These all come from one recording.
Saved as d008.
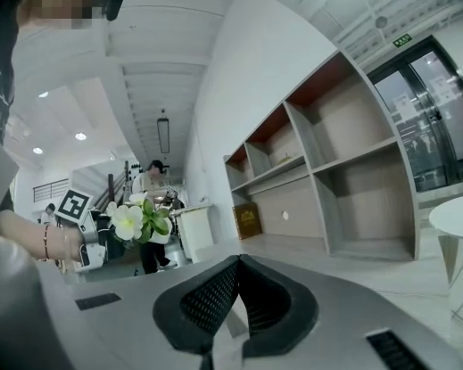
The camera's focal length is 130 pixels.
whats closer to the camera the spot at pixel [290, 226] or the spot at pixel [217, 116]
That would be the spot at pixel [290, 226].
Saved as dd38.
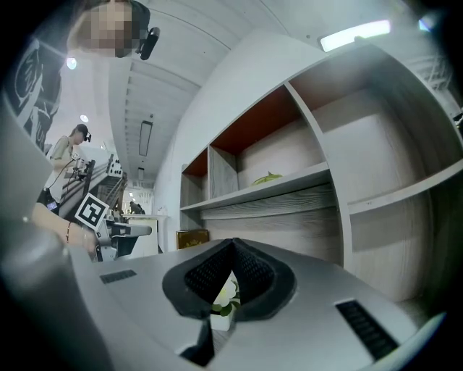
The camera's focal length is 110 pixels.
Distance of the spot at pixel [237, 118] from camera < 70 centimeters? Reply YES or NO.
YES
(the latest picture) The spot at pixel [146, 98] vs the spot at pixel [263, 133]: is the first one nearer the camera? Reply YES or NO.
NO
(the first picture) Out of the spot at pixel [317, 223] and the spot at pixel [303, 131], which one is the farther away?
The spot at pixel [317, 223] is the farther one.
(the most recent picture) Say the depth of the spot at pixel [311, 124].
The spot at pixel [311, 124] sits about 14.0 centimeters away.
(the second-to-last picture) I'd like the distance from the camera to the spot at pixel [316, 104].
42.9 centimeters.
